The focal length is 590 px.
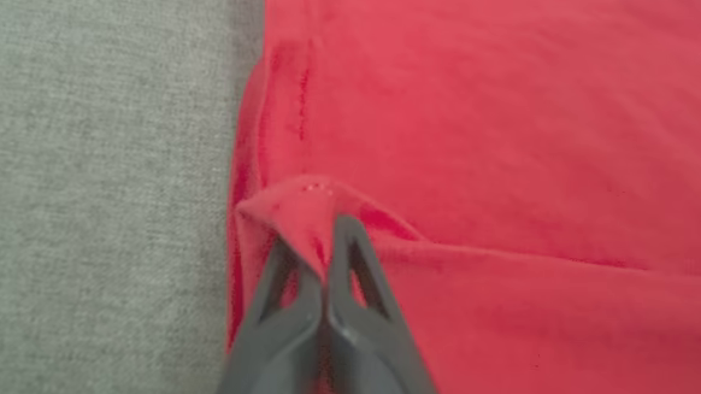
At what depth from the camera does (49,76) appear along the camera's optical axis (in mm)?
137

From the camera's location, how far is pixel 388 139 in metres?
0.168

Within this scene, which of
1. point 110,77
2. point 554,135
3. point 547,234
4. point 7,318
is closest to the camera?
point 7,318

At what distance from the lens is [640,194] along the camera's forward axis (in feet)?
0.638

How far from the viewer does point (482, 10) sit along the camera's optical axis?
0.739 ft

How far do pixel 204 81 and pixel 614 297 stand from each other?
0.403ft

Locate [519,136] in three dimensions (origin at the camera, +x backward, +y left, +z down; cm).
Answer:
(-19.0, -5.4, -1.9)

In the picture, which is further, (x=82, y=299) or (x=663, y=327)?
(x=663, y=327)

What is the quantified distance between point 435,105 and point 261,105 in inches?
2.50

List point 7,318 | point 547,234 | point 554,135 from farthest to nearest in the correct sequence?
point 554,135
point 547,234
point 7,318

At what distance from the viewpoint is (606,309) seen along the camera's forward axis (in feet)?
0.509

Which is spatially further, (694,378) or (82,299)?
(694,378)

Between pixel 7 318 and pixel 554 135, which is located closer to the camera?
pixel 7 318

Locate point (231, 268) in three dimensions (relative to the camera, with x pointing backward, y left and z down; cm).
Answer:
(-12.4, 2.5, 1.5)

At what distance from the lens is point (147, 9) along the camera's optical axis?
0.162m

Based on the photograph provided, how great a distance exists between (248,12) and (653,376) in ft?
0.494

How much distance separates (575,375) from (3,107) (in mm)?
150

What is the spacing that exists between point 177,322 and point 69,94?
6.3cm

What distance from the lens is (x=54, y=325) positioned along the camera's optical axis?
10.7 cm

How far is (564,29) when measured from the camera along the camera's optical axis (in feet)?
0.779

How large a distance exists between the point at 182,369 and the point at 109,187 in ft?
0.147

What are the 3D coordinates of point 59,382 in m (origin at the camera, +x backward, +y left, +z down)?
(-0.103, 0.054, 0.035)

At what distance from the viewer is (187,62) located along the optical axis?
0.155 m
